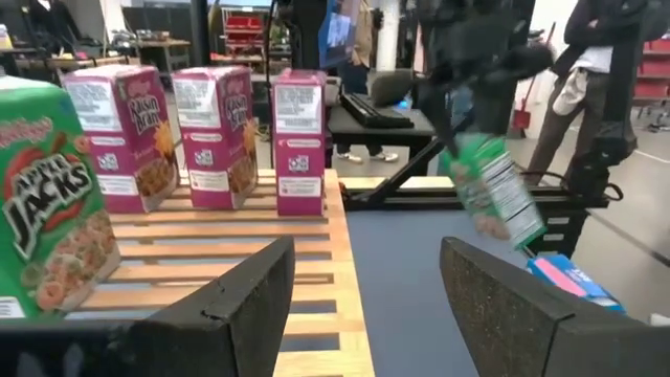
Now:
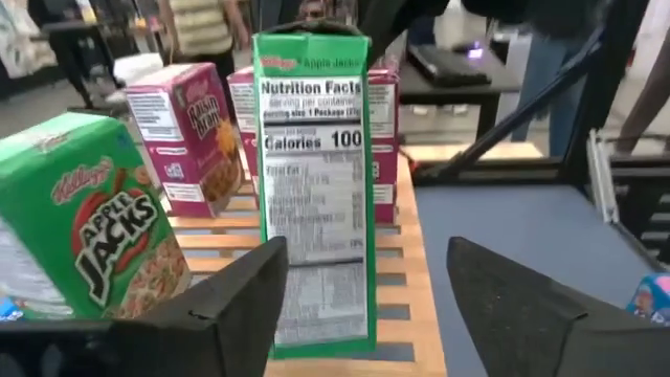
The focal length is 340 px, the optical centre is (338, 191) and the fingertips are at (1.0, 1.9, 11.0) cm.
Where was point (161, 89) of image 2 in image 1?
[104, 80]
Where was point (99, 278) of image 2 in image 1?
[26, 230]
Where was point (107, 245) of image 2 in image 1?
[38, 200]
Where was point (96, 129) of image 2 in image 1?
[40, 90]
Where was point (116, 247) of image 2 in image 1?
[47, 205]
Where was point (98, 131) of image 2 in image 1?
[42, 91]
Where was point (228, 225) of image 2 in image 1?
[162, 219]
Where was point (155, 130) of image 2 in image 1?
[93, 119]
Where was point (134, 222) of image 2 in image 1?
[68, 186]
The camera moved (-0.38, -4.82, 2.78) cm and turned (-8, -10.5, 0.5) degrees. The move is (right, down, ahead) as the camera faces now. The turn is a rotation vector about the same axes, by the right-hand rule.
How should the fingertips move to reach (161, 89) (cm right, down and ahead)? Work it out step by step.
Same point in image 1: (104, 80)
Lens distortion: small
Without the rotation = (104, 80) rotated by (8, 10.5, -0.5) degrees = (176, 41)
Parallax in y = 41 − 89 = -48 px
Pixels from centre = 41 − 191 = -150 px
Depth = (focal length × move down − pixels from centre × move ahead) / parallax = (340 × (-4.82) − (-150) × 2.78) / (-48) = (-1638.8 − (-417)) / (-48) = -1221.8 / (-48) = 25.5 cm
Right of the camera = (x − centre x) × depth / focal length = (161 − 338) × 25.5 / 340 = -13.3 cm
Down from the camera = (y − centre y) × depth / focal length = (89 − 191) × 25.5 / 340 = -7.7 cm
Offset = (right, down, depth) − fingertips = (-13.3, -7.7, 25.5) − (1.0, 1.9, 11.0) = (-14.3, -9.6, 14.5) cm
Would the fingertips close on that exact spot? no
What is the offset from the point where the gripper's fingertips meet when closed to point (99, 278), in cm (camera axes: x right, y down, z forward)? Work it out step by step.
Same point in image 1: (26, 230)
Lens distortion: small
Without the rotation = (26, 230) rotated by (8, 10.5, -0.5) degrees = (127, 182)
Parallax in y = 182 − 278 = -96 px
Pixels from centre = 182 − 191 = -9 px
Depth = (focal length × move down − pixels from centre × move ahead) / parallax = (340 × (-4.82) − (-9) × 2.78) / (-96) = (-1638.8 − (-25.02)) / (-96) = -1613.78 / (-96) = 16.8 cm
Right of the camera = (x − centre x) × depth / focal length = (99 − 338) × 16.8 / 340 = -11.8 cm
Down from the camera = (y − centre y) × depth / focal length = (278 − 191) × 16.8 / 340 = 4.3 cm
Offset = (right, down, depth) − fingertips = (-11.8, 4.3, 16.8) − (1.0, 1.9, 11.0) = (-12.8, 2.4, 5.8) cm
Would the fingertips close on that exact spot? no
